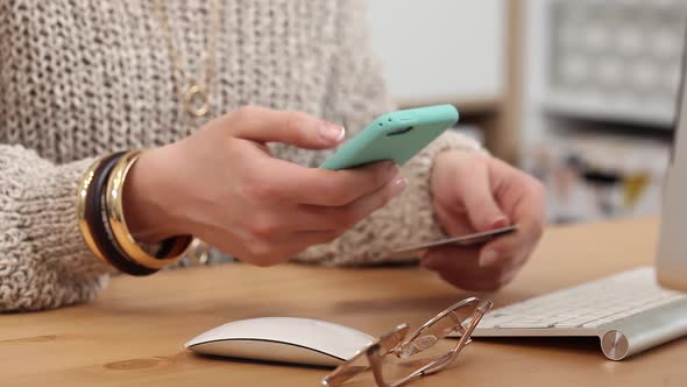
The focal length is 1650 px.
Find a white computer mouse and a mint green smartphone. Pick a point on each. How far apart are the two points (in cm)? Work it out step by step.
White computer mouse: at (283, 340), depth ~ 84.6 cm
Mint green smartphone: at (394, 136), depth ~ 84.7 cm
Gap across the image ~ 11.9 cm
Depth gap = 84.7 - 84.6 = 0.1 cm
Straight-line distance = sqrt(gap across the image**2 + depth gap**2) = sqrt(11.9**2 + 0.1**2) = 11.9 cm
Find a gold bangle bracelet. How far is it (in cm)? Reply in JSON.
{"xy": [122, 224], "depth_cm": 95.3}
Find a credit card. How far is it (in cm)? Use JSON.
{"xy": [454, 241], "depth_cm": 106.8}
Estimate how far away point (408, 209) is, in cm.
114.5
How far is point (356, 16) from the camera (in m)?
1.251
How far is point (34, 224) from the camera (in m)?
0.990
